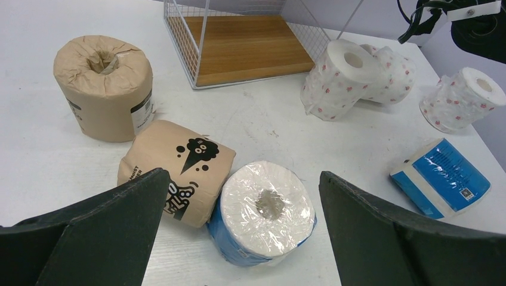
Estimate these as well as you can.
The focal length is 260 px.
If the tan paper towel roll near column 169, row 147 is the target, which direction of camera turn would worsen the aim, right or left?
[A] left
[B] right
[B]
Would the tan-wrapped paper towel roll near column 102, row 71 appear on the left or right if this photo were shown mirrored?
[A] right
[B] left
[A]
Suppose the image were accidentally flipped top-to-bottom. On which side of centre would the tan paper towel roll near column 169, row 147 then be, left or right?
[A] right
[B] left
[B]
